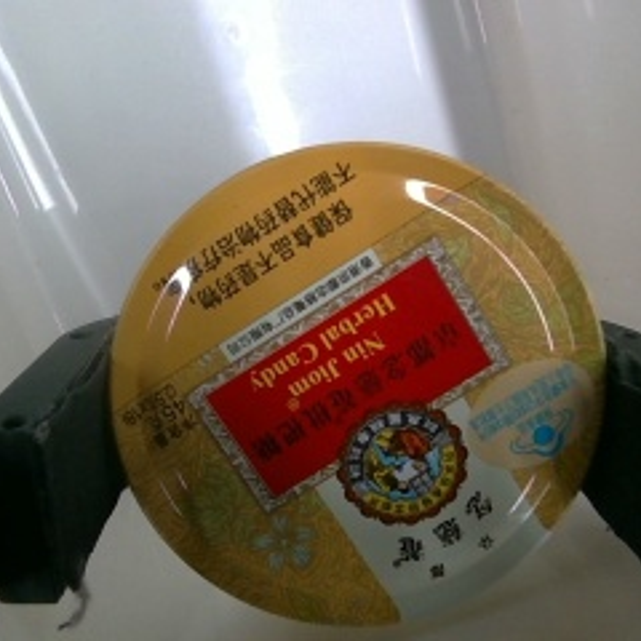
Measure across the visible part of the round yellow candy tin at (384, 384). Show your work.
Actual size ≈ 6.9 cm
Edge pixels: (113, 384), (599, 384)
Apparent size = 599 - 113 = 486 px
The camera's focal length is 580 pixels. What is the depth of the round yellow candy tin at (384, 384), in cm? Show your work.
Depth = focal length × actual size / apparent size = 580 × 6.9 / 486 = 8.2 cm
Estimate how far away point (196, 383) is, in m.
0.081
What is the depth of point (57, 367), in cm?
7.9
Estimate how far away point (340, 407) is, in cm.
8.2
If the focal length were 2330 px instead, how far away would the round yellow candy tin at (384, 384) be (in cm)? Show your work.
Depth = focal length × actual size / apparent size = 2330 × 6.9 / 486 = 33.1 cm
